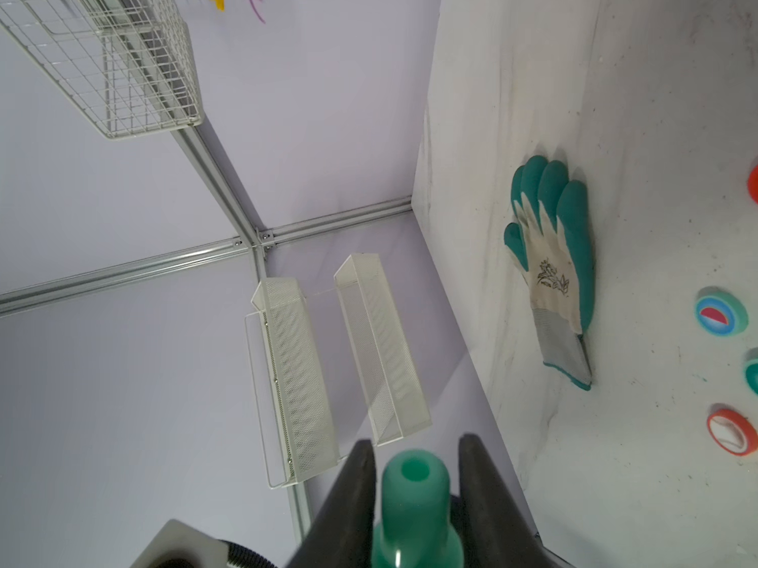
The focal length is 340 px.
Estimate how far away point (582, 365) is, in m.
0.357
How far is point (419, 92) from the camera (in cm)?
61.6
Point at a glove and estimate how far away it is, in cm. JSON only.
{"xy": [547, 236], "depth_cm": 34.0}
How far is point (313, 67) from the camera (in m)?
0.511
